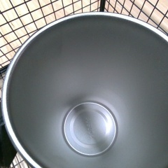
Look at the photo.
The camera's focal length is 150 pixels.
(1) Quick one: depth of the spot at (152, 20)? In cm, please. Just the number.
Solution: 22.6
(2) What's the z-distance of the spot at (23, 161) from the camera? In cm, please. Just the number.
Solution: 16.0
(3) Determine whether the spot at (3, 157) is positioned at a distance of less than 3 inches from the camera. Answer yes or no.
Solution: Yes.
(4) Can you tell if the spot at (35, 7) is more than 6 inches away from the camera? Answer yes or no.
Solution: Yes.
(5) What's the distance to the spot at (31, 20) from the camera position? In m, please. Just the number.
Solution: 0.240
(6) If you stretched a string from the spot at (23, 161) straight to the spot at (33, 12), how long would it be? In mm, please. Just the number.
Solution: 217
